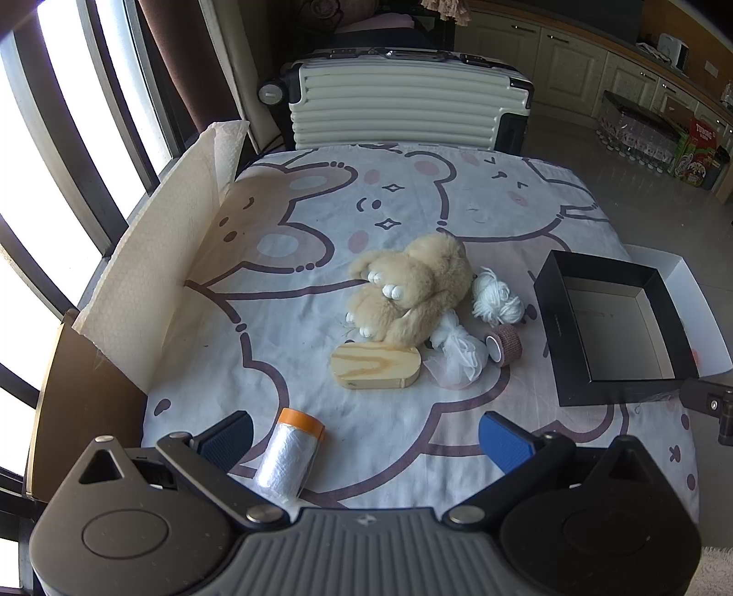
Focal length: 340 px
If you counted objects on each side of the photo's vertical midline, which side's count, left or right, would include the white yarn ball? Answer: right
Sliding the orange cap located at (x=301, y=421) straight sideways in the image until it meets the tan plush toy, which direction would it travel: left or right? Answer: right
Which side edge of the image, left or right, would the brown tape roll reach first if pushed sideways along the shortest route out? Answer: right
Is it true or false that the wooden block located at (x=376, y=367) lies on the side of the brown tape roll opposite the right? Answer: true
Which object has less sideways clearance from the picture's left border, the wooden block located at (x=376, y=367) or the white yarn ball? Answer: the wooden block
